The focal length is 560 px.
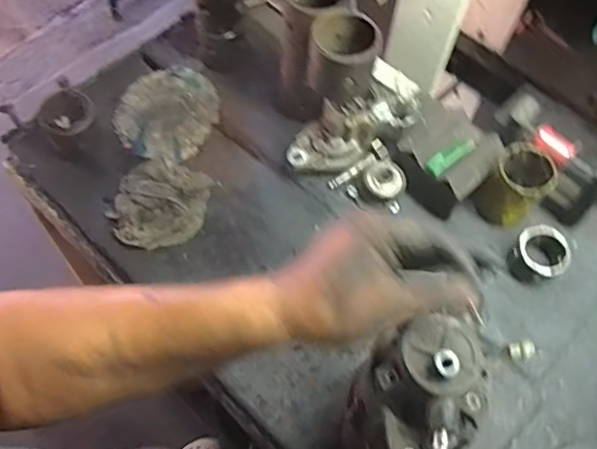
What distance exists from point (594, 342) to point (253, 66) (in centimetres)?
71.2

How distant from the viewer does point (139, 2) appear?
2.693m

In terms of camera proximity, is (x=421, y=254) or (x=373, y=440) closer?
(x=421, y=254)

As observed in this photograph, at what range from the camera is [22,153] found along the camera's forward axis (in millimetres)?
913

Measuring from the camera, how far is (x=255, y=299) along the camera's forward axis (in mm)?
380

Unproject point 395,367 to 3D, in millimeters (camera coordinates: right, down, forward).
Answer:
(80, 119, 462)

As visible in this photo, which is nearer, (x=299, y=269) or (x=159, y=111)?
(x=299, y=269)

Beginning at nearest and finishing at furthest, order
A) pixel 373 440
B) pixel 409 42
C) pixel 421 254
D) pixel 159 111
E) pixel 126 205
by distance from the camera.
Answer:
pixel 421 254 → pixel 373 440 → pixel 126 205 → pixel 159 111 → pixel 409 42

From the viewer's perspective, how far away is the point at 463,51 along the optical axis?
1.399 m

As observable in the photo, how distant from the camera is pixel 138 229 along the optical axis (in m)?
0.826

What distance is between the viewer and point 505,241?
83.6 centimetres

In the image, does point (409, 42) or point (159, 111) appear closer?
point (159, 111)

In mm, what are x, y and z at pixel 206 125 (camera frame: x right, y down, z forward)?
(-158, -169, 957)

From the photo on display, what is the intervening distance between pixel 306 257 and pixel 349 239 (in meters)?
0.033

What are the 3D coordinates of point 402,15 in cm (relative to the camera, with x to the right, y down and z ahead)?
(20.2, -40.5, 107.8)

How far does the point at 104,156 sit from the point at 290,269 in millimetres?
622

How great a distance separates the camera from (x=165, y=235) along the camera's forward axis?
2.744 ft

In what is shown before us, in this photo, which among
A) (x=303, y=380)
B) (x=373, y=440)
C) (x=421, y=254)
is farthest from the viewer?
(x=303, y=380)

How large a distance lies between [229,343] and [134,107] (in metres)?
0.671

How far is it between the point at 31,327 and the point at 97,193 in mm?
517

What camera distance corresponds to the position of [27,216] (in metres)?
2.029

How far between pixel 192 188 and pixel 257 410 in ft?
1.156

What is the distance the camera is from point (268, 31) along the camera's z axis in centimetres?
96.9
